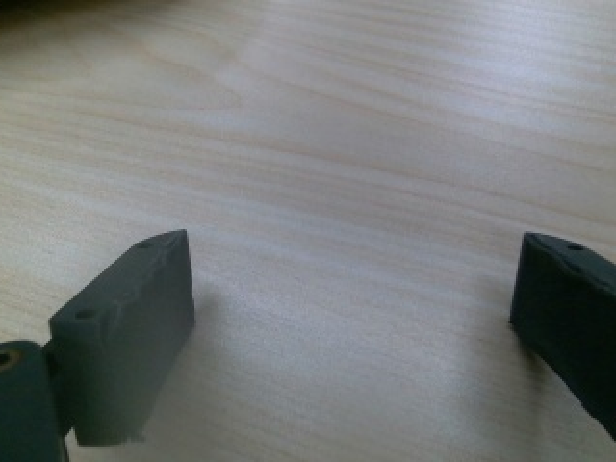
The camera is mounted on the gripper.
For this image, determine the depth of pixel x=308, y=424. Answer: ~0.094 m
What's the length of the vector from pixel x=258, y=360 to pixel x=243, y=295? Answer: ~0.017 m
Let me know whether pixel x=430, y=366 is farther from the camera than 0.25 m. Yes or no? Answer: No
